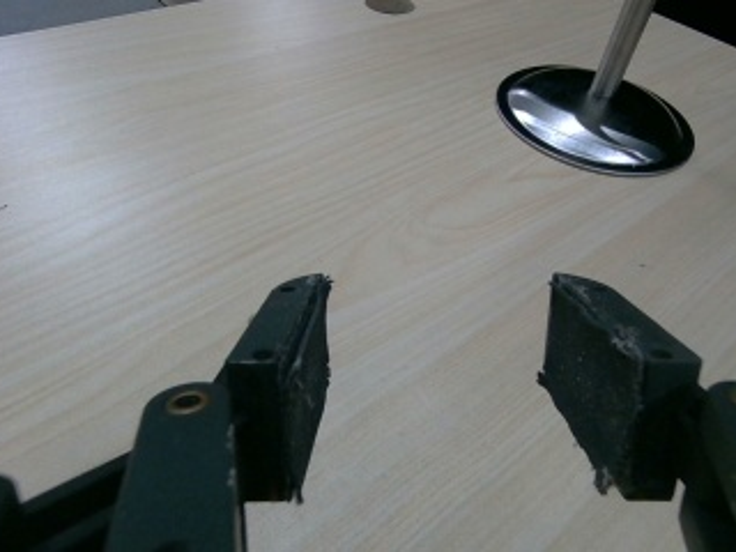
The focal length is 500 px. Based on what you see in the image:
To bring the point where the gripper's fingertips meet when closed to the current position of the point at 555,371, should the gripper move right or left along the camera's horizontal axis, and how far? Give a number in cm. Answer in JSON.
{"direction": "right", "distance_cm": 2.0}

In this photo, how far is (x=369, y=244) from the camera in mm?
268

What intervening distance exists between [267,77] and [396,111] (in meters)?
0.101

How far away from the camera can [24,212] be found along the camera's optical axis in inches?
10.49

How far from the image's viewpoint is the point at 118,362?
21.4 cm

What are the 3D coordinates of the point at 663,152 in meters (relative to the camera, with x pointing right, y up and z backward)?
(0.207, 0.086, -0.335)

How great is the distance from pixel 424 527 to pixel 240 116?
27.4 cm

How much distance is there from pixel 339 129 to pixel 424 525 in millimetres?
248

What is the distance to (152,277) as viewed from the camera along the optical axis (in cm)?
24.5

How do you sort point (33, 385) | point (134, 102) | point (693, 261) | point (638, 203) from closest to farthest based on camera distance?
point (33, 385) → point (693, 261) → point (638, 203) → point (134, 102)

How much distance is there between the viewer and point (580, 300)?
0.288 feet

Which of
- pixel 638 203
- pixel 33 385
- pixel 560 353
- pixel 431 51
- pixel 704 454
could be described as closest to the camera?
pixel 704 454

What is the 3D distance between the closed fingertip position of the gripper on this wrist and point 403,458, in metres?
0.104

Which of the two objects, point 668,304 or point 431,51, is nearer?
point 668,304

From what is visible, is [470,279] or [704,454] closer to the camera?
[704,454]

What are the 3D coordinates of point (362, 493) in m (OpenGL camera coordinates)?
(-0.002, -0.080, -0.185)

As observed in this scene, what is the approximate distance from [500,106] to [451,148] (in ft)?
0.211

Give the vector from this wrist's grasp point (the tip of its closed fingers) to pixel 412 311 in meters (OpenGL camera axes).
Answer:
(0.005, -0.010, -0.128)

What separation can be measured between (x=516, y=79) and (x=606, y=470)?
367mm

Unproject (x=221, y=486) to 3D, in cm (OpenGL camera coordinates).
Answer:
(-1.6, -2.3, -5.5)

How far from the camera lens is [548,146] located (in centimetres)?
33.4

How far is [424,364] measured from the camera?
0.729ft

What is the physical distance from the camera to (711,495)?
0.061 metres

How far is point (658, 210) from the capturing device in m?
0.306

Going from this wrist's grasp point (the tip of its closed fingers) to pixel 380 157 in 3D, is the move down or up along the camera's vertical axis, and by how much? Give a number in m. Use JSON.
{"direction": "up", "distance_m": 0.083}

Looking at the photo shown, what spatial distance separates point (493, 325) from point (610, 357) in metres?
0.166
